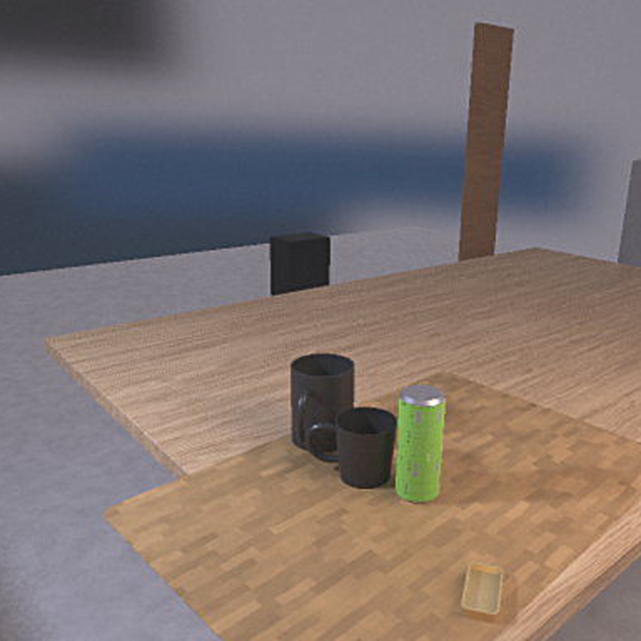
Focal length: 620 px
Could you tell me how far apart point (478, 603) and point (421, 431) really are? 0.190 m.
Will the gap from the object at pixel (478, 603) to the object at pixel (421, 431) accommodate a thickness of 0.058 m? Yes.
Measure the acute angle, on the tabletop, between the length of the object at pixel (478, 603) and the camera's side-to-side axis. 70°.
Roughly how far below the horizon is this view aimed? 18°.
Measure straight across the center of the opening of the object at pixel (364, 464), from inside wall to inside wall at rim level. 0.075 m.
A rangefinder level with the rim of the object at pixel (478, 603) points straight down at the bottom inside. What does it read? 0.008 m.
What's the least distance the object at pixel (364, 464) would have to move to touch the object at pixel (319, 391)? 0.011 m.
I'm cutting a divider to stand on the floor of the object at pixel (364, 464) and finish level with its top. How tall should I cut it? 0.073 m.
